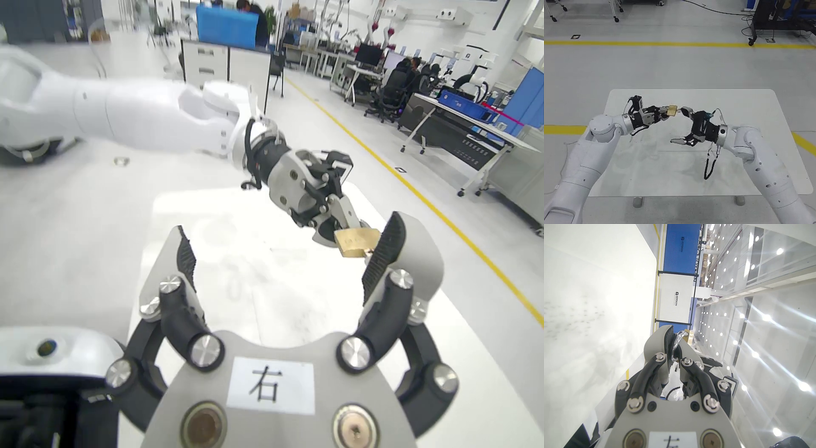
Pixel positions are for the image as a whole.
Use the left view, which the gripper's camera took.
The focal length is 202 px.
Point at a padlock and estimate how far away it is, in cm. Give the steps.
Pixel: (356, 242)
Opposite edges: (357, 228), (357, 257)
Span in the image = 257 - 228 = 29 px
True span ~ 3.0 cm
Distance from the camera = focal length * true span / span in the image = 202 * 3.0 / 29 = 20.9 cm
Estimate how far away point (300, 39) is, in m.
4.636
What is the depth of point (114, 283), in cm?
100.4
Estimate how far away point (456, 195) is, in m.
2.110
